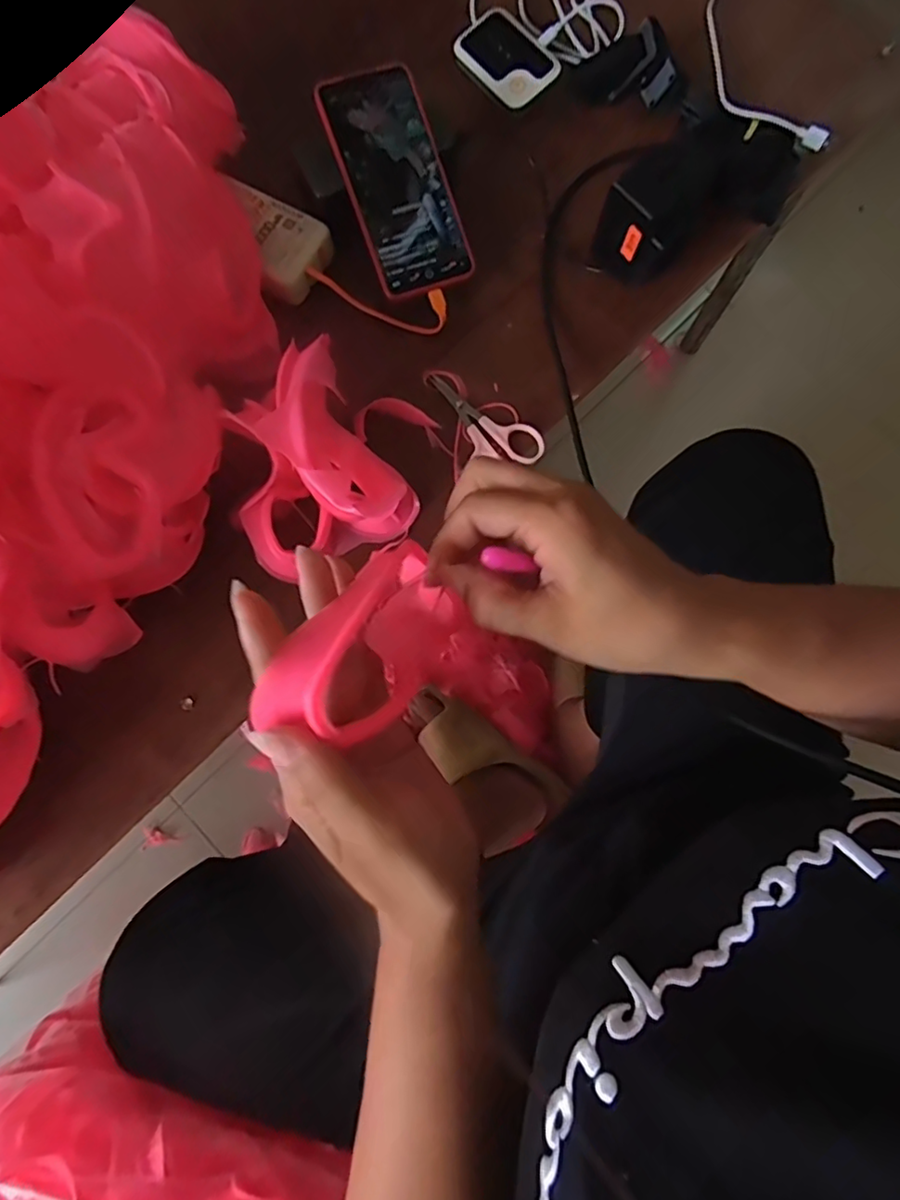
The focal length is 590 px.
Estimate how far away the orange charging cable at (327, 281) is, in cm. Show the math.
Opposite edges: (308, 275), (446, 298)
True span across the line of sight ≈ 11.3 cm
Apparent span = √((446 − 308)² + (298 − 275)²) = 140 px
Distance = focal length × true span / apparent span = 590 × 11.3 / 140 = 47.6 cm
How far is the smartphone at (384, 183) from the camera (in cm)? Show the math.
Opposite edges: (357, 73), (434, 289)
True span across the line of sight ≈ 17.8 cm
Apparent span = √((434 − 357)² + (289 − 73)²) = 229 px
Distance = focal length × true span / apparent span = 590 × 17.8 / 229 = 45.9 cm
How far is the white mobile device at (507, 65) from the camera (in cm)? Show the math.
Opposite edges: (472, 20), (544, 91)
True span across the line of sight ≈ 8.9 cm
Apparent span = √((544 − 472)² + (91 − 20)²) = 101 px
Distance = focal length × true span / apparent span = 590 × 8.9 / 101 = 52.0 cm
